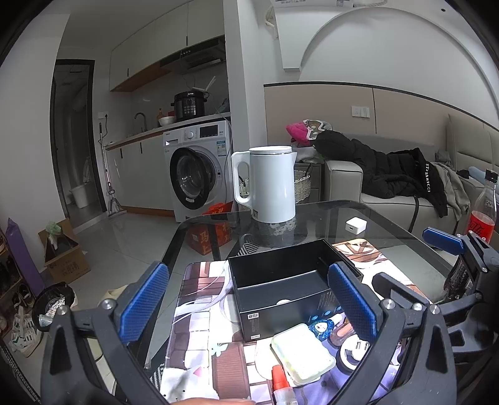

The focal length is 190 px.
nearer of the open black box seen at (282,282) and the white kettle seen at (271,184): open black box
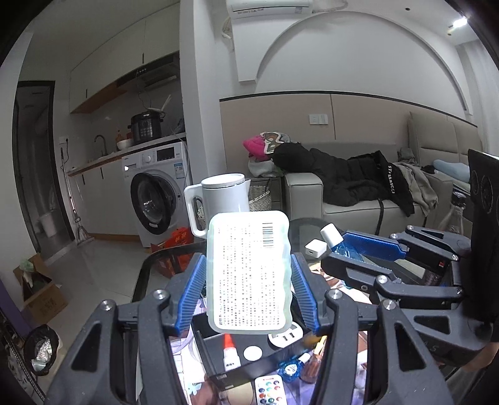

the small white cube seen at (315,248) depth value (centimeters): 50.9
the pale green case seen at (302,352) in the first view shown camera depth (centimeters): 17.3
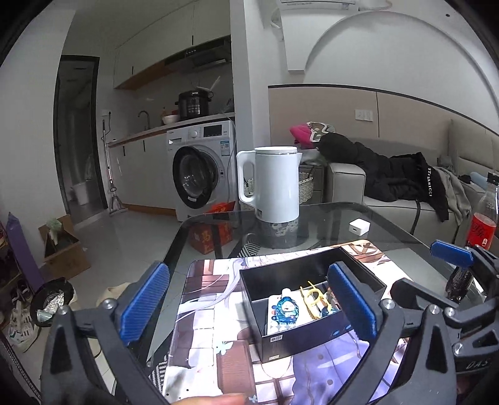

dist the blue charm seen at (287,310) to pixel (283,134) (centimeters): 169.3
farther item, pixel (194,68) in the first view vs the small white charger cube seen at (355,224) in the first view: pixel (194,68) in the first view
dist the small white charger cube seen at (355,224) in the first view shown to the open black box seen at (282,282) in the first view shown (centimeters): 28.9
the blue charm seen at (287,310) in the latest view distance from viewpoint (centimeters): 21.5
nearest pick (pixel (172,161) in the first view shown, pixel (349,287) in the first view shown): pixel (349,287) in the first view shown
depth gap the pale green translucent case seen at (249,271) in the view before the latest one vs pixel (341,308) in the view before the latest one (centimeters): 4.4
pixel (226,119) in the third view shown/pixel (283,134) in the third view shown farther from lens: pixel (283,134) in the third view shown
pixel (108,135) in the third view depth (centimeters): 186.2
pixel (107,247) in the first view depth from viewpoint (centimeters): 130.4
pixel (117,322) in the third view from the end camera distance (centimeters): 5.4
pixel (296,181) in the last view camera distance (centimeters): 57.6
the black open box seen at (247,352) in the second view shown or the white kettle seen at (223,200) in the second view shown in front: black open box
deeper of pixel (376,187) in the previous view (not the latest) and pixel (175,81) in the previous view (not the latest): pixel (175,81) in the previous view (not the latest)
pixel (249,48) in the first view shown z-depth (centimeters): 112.6
